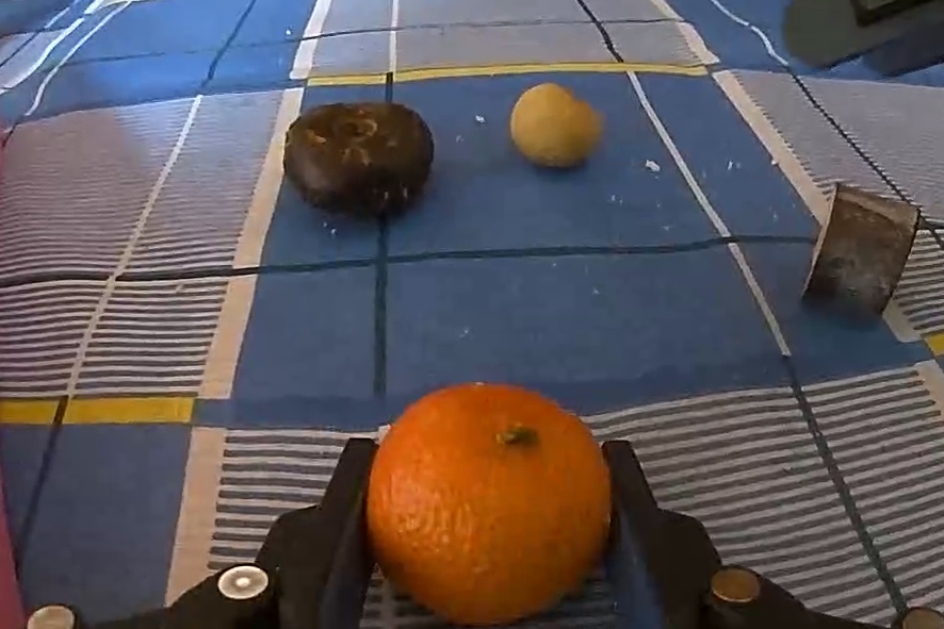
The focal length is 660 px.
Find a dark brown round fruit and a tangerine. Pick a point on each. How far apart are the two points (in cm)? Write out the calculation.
Dark brown round fruit: at (351, 159), depth ≈ 17.5 cm
Tangerine: at (487, 495), depth ≈ 8.6 cm
Difference across the image ≈ 7.4 cm
Depth difference = 17.5 − 8.6 = 8.9 cm
Total distance = √(difference across the image² + depth difference²) = √(7.4² + 8.9²) = 11.6 cm
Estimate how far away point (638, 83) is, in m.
0.245
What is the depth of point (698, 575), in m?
0.075
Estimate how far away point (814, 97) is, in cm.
24.4
